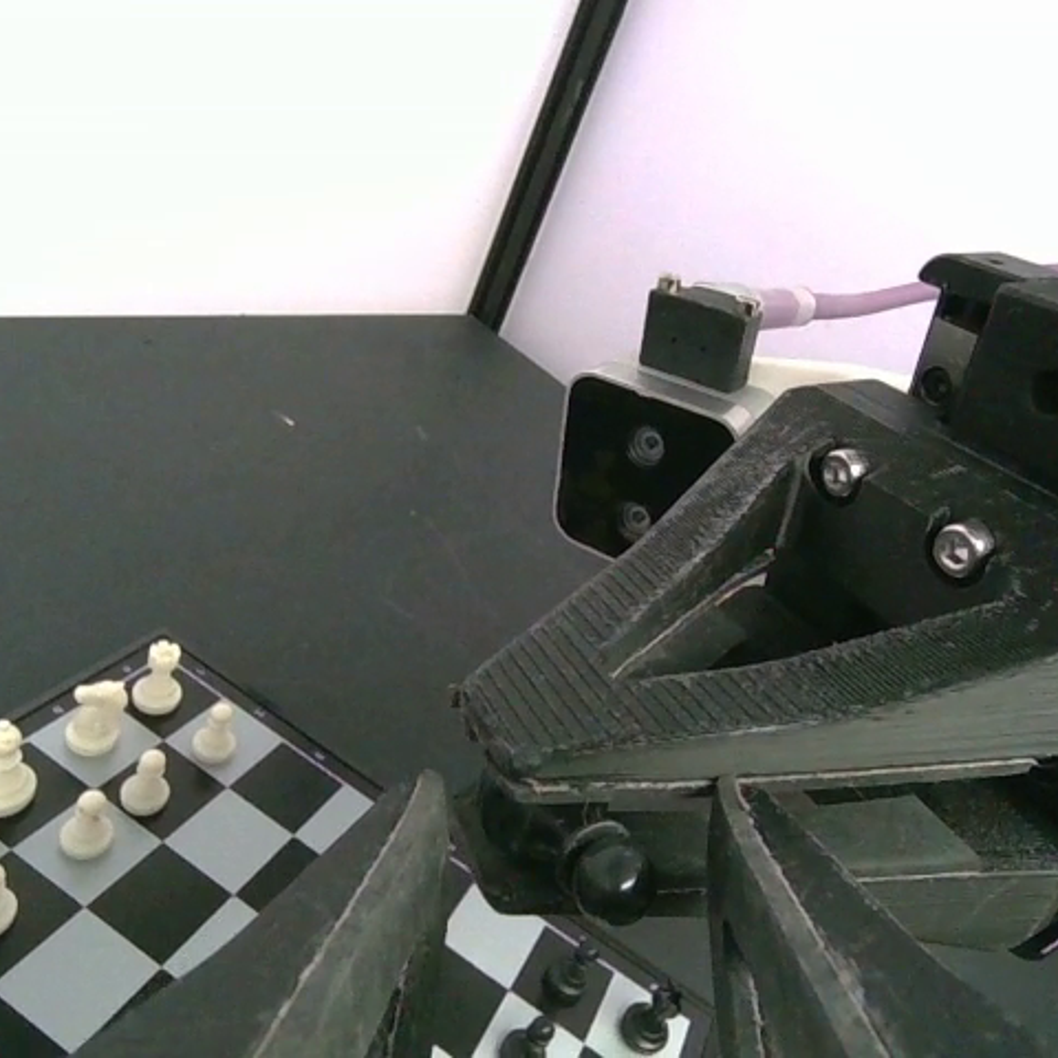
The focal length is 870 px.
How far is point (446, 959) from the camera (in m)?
0.30
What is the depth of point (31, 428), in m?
0.47
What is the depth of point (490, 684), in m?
0.10
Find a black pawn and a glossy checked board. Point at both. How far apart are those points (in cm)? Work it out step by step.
Black pawn: at (563, 981), depth ≈ 30.8 cm
Glossy checked board: at (113, 926), depth ≈ 26.8 cm
Gap across the image ≈ 14.5 cm
Depth gap = 30.8 - 26.8 = 4.0 cm
Straight-line distance = sqrt(gap across the image^2 + depth gap^2) = sqrt(14.5^2 + 4.0^2) = 15.0 cm
